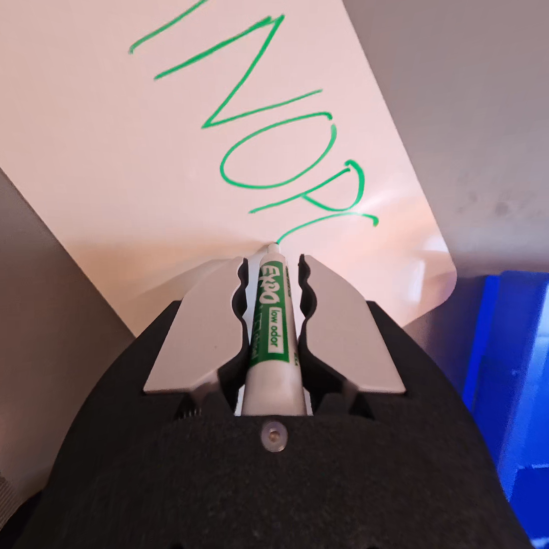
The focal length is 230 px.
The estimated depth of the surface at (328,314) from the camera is 3.4 in.
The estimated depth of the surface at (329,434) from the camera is 2.0 in.
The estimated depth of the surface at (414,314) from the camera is 7.2 in.
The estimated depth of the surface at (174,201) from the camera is 6.0 in.
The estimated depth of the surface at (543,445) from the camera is 8.6 in.
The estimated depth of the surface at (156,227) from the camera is 6.0 in.
